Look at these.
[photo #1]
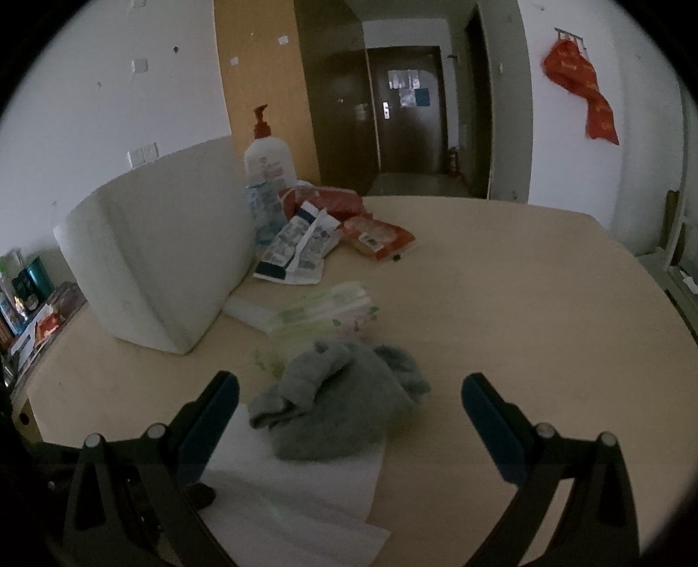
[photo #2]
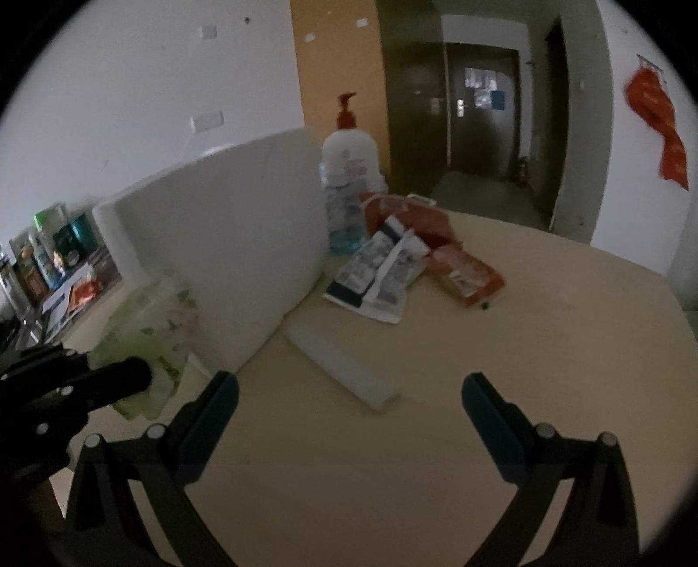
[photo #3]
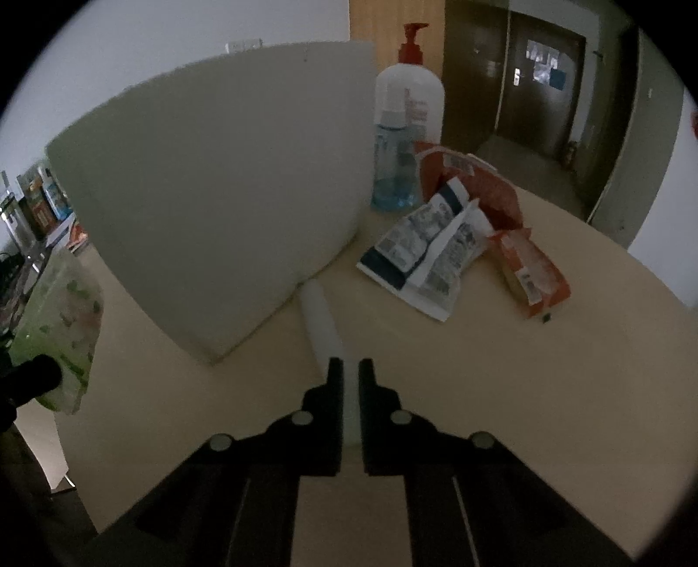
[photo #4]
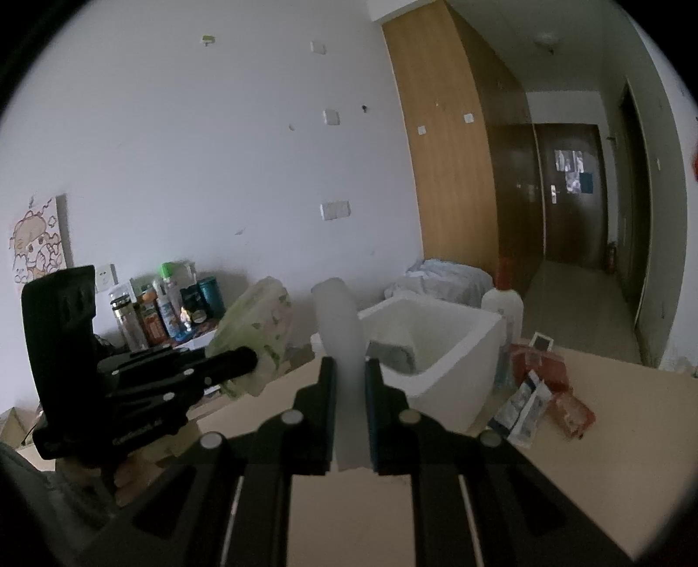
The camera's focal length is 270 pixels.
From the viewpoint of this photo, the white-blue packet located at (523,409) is 29.9 centimeters away.
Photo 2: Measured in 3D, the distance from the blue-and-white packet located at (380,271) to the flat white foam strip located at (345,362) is 10.1 centimeters.
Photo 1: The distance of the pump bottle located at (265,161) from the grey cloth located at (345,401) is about 36.3 centimeters.
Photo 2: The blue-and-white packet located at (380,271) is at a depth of 26.2 centimeters.
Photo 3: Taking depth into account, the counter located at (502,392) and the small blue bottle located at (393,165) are 21.1 centimeters apart.
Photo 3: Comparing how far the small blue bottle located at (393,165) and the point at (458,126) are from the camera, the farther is the point at (458,126).
